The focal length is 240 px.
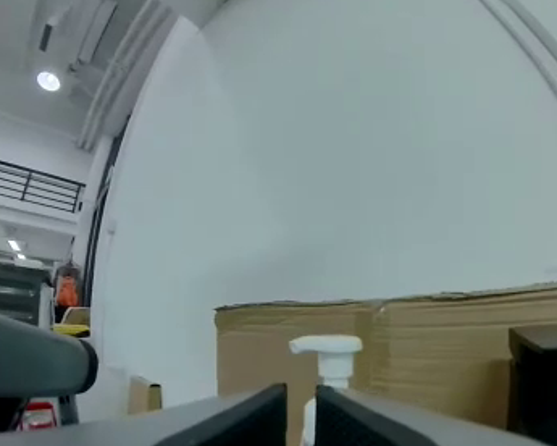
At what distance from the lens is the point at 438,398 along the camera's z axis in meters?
0.163

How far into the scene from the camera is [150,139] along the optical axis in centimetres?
130.8

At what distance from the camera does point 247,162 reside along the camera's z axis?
547 mm

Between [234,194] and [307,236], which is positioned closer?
[307,236]

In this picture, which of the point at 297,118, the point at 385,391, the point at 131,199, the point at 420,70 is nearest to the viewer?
the point at 385,391

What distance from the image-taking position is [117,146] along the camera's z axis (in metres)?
4.987

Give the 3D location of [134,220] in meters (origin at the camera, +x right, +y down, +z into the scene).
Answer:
(-0.670, -0.029, 1.085)

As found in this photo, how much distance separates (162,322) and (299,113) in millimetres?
640

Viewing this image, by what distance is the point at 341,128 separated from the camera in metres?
0.395

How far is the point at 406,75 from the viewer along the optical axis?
343 millimetres

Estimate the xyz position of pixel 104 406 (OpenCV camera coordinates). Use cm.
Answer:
(-63.6, 59.9, 61.6)

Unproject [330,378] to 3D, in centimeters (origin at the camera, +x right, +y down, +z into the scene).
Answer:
(3.3, 10.3, 13.8)

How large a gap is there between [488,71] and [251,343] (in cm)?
53.6

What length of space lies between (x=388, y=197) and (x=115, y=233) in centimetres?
156.0

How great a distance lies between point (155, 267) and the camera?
29.85 inches

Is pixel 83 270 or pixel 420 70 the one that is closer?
pixel 420 70

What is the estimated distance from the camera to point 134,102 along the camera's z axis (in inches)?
174.37

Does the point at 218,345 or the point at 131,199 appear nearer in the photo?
the point at 218,345

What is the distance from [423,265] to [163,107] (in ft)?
5.113

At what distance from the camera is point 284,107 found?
52.2 cm

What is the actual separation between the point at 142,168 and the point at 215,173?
2.740ft

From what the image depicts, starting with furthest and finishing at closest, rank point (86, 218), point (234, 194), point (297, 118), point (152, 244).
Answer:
point (86, 218), point (152, 244), point (234, 194), point (297, 118)

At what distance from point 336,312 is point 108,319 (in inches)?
53.92
